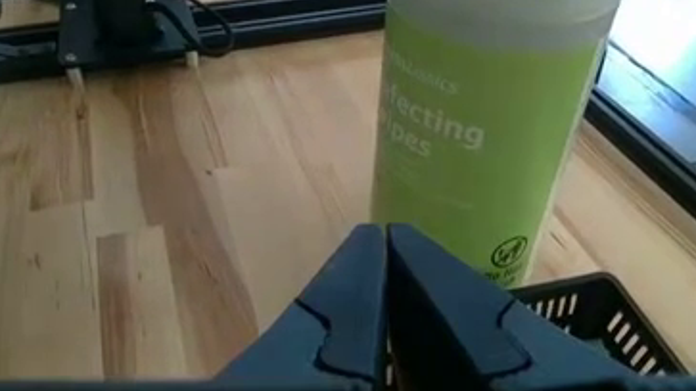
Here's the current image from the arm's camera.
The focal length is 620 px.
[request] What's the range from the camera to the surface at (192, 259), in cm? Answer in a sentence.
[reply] The surface at (192, 259) lies at roughly 40.7 cm from the camera.
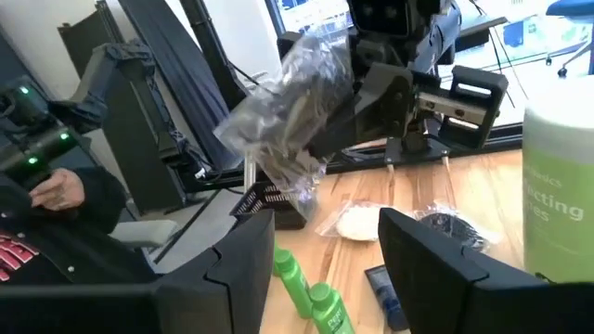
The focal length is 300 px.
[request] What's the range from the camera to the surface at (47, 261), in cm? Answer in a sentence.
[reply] The surface at (47, 261) lies at roughly 48.5 cm from the camera.
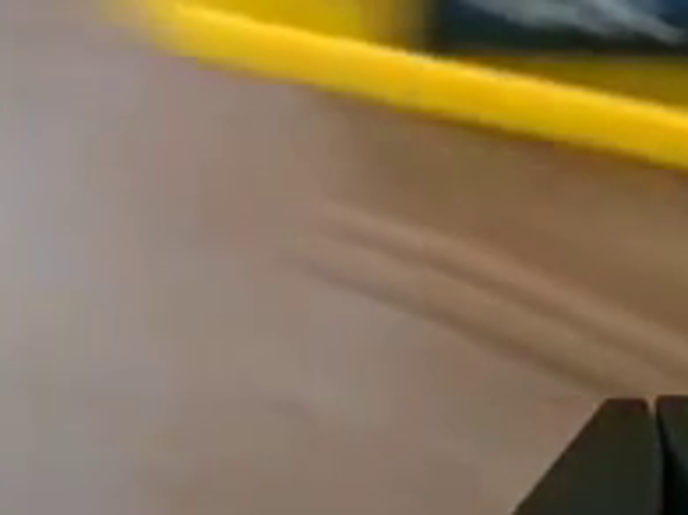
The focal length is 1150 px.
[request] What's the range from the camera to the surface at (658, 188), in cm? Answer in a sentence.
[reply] The surface at (658, 188) lies at roughly 15.8 cm from the camera.
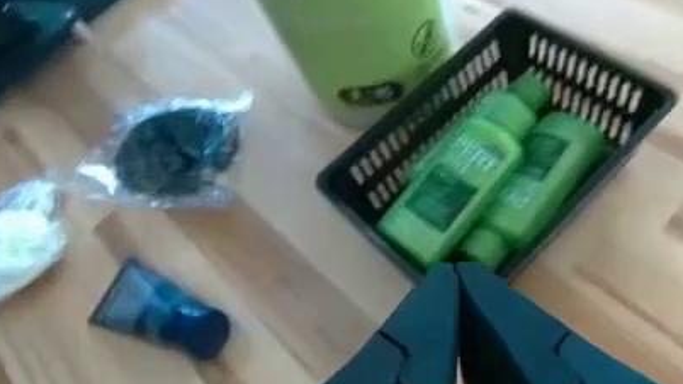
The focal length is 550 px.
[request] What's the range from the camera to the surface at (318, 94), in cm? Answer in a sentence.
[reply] The surface at (318, 94) lies at roughly 35.7 cm from the camera.
